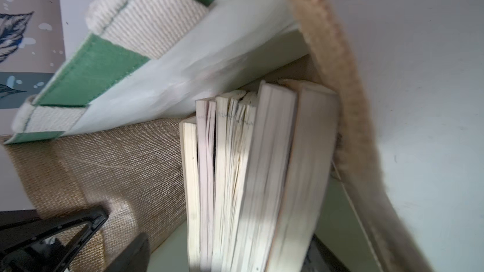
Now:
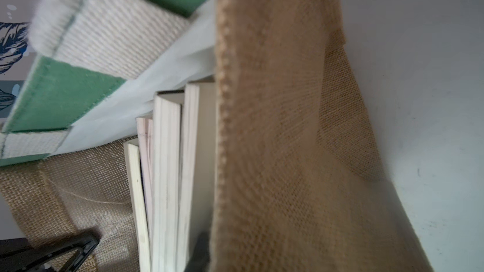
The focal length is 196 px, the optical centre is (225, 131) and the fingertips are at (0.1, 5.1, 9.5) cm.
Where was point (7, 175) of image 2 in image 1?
[22, 150]
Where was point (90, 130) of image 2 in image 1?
[103, 110]
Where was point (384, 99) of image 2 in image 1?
[366, 93]
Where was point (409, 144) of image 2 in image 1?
[387, 133]
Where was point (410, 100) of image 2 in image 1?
[388, 94]
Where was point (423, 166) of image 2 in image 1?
[400, 154]
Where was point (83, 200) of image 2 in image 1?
[93, 175]
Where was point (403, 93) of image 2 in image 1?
[382, 87]
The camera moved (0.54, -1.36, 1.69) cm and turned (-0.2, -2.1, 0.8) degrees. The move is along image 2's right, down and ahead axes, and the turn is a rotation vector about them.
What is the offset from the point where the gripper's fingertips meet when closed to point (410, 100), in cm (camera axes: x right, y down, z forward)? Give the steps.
Same point in image 1: (388, 94)
Lens distortion: small, but non-square pixels can throw off triangulation
Depth by eye ≈ 19.8 cm
Right of the camera ≈ 18.7 cm
Down from the camera ≈ -2.9 cm
Offset = (right, down, depth) − fingertips = (18.7, -2.9, 19.8) − (0.1, 5.1, 9.5) = (18.6, -8.0, 10.3) cm
Between the fingers? no
